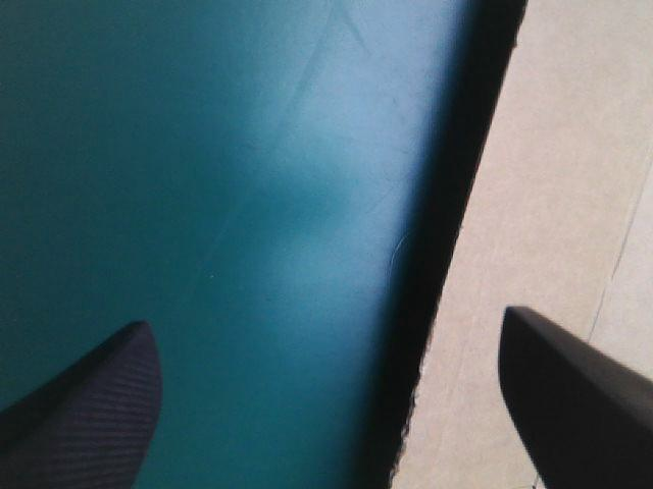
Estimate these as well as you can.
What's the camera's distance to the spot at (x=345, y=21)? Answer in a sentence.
The estimated depth of the spot at (x=345, y=21) from the camera is 0.205 metres.
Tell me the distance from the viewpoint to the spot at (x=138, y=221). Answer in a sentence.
The camera sees the spot at (x=138, y=221) at a depth of 0.208 metres.
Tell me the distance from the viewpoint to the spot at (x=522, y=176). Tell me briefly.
The depth at the spot at (x=522, y=176) is 0.206 metres.
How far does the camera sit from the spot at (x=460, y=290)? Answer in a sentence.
Measured from the camera, the spot at (x=460, y=290) is 0.204 metres away.
